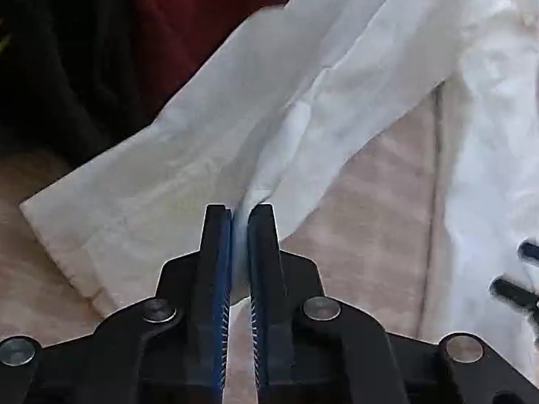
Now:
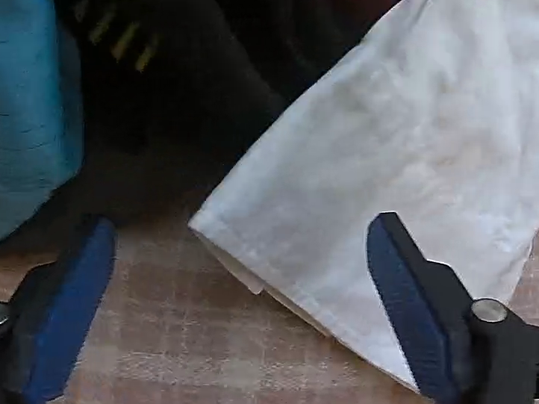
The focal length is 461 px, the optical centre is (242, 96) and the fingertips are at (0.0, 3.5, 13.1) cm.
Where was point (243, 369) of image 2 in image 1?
[18, 311]
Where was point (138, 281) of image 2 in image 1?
out of view
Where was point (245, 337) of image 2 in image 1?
[23, 285]
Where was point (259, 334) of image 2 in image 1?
[33, 285]
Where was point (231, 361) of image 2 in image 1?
[10, 302]
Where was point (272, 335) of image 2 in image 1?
[43, 288]
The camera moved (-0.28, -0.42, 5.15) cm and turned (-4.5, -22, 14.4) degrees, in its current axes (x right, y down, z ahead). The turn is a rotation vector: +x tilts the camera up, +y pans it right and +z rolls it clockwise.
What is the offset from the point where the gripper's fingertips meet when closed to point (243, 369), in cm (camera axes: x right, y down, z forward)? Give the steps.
Match in image 1: (18, 311)
Lens distortion: too large to triangulate
Depth by eye ≈ 14.1 cm
Right of the camera ≈ 0.0 cm
Down from the camera ≈ 9.5 cm
From the fingertips = (right, down, depth) - fingertips = (0.0, 9.5, 14.1) - (0.0, 3.5, 13.1) = (0.0, 6.0, 1.0) cm
Would closing now pinch that exact spot? no
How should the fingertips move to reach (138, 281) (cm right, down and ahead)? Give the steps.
Match in image 1: out of view, so can't triangulate
Depth by eye ≈ 14.8 cm
Right of the camera ≈ -3.6 cm
Down from the camera ≈ 6.4 cm
From the fingertips = (right, down, depth) - fingertips = (-3.6, 6.4, 14.8) - (0.0, 3.5, 13.1) = (-3.6, 2.9, 1.7) cm
Would closing now pinch that exact spot? no
